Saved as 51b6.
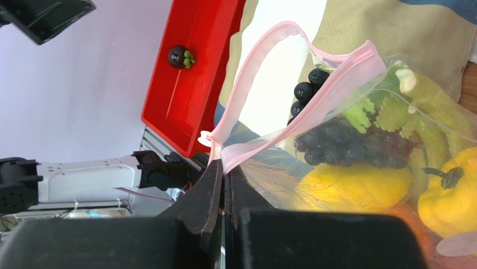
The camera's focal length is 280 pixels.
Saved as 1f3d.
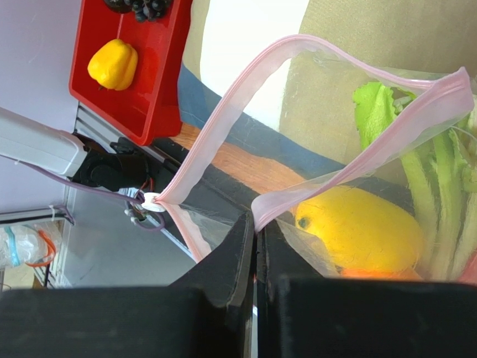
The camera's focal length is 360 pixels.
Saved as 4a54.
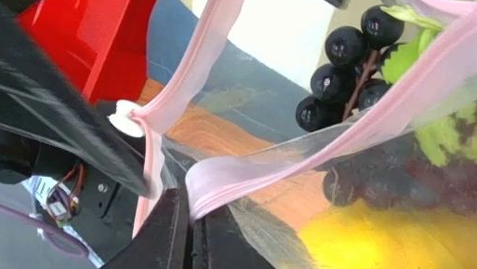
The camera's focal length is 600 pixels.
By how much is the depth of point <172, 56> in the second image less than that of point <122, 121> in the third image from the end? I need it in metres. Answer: 0.354
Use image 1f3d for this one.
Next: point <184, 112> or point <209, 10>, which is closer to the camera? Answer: point <209, 10>
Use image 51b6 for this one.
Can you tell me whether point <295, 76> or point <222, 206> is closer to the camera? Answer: point <222, 206>
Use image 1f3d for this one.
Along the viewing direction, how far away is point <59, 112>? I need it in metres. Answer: 0.842
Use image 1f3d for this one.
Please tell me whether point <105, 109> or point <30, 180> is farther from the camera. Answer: point <30, 180>
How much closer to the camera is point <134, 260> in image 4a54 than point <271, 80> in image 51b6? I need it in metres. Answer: 0.270
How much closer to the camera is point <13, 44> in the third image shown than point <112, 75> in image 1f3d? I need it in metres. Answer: 0.523
